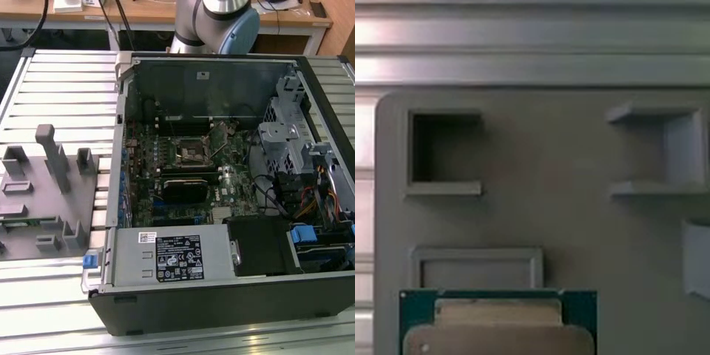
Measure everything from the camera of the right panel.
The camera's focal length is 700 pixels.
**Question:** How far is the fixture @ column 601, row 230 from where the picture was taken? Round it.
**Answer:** 33cm

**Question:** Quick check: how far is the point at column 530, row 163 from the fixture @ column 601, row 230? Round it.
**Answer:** 4cm

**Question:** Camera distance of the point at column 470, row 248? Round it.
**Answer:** 31cm

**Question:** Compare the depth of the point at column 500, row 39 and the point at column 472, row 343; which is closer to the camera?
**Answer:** The point at column 472, row 343

